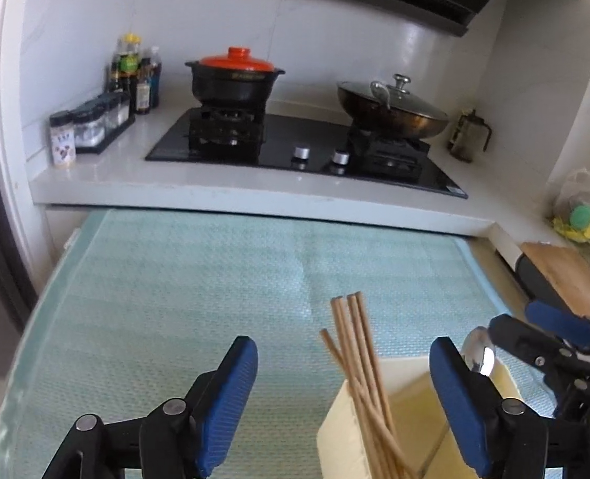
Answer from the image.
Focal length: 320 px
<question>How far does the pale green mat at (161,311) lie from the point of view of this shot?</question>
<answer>397 mm.</answer>
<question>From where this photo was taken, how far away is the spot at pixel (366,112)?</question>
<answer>725 mm.</answer>
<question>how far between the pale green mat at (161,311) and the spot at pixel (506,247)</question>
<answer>680 mm.</answer>
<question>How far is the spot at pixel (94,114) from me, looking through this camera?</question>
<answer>579 mm.</answer>
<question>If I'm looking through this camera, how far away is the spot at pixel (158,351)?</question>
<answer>346 mm.</answer>
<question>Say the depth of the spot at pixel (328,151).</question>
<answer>779 mm.</answer>
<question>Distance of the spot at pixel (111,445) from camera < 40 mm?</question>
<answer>No.</answer>
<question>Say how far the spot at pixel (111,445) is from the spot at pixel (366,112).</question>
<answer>783 mm.</answer>
